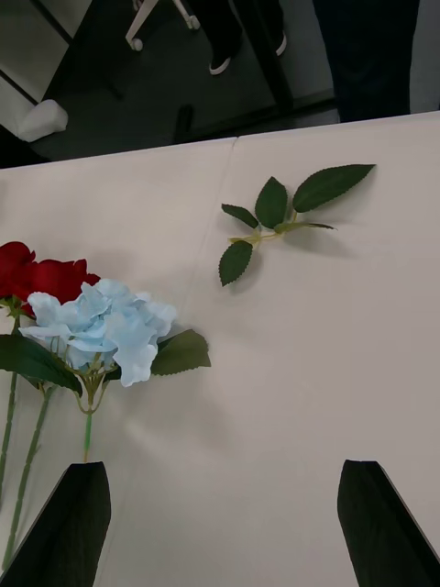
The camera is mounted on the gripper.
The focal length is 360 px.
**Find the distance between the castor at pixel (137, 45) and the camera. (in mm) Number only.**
1991

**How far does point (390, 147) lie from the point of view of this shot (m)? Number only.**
0.306

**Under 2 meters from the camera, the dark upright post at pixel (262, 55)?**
Yes

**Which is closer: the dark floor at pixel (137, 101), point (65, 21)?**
dark floor at pixel (137, 101)

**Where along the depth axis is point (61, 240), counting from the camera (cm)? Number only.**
48.9

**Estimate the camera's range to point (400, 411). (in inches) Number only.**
9.4

